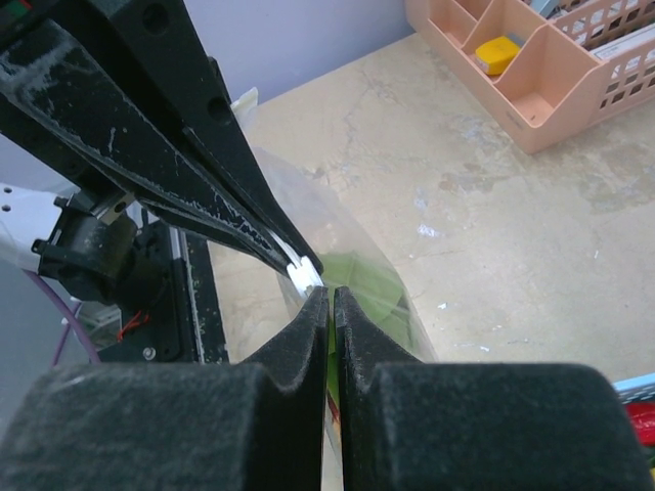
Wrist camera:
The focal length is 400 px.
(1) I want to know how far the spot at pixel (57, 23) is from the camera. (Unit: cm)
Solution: 9.9 cm
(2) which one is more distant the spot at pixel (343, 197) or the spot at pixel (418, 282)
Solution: The spot at pixel (343, 197)
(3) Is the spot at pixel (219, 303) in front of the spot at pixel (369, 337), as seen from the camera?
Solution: No
